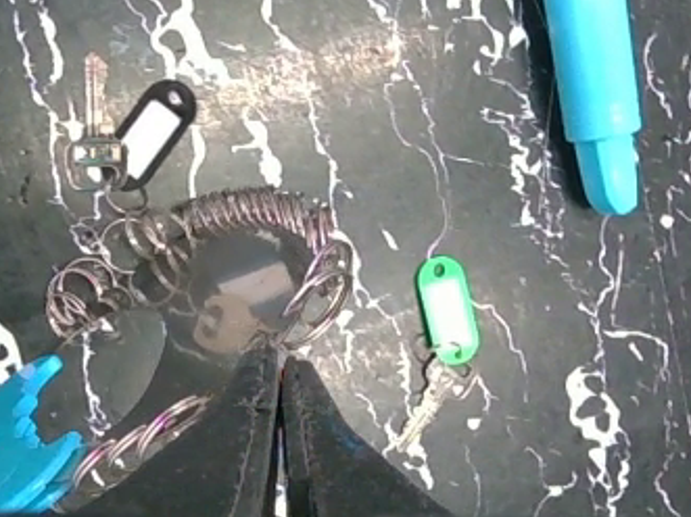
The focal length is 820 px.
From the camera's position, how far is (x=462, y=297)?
369 millimetres

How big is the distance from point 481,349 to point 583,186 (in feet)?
0.28

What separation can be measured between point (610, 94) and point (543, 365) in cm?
12.7

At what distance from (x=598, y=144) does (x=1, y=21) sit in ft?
0.82

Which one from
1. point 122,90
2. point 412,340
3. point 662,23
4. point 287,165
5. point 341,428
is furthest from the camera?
point 662,23

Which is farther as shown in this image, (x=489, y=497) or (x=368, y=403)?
(x=489, y=497)

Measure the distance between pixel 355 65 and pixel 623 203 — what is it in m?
0.13

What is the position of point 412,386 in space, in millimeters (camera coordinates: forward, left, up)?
(370, -30, -58)

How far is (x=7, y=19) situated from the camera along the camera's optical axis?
11.95 inches

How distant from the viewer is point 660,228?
1.328ft

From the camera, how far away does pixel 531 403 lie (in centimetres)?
39.0

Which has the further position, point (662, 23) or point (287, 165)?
point (662, 23)

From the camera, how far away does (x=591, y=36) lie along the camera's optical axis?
1.153ft

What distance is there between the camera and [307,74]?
1.126 ft

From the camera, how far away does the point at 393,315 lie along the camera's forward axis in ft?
1.19

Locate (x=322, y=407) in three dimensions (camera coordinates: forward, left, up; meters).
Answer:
(0.113, 0.003, -0.021)

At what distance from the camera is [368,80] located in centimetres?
35.2

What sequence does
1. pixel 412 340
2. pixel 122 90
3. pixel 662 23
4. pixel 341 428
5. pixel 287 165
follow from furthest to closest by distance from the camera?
1. pixel 662 23
2. pixel 412 340
3. pixel 287 165
4. pixel 122 90
5. pixel 341 428

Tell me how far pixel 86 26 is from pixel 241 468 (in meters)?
0.26

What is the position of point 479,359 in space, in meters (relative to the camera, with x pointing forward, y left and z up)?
(0.379, -0.061, -0.047)

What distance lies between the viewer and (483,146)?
14.62 inches

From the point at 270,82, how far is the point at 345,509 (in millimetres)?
279

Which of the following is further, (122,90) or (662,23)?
(662,23)
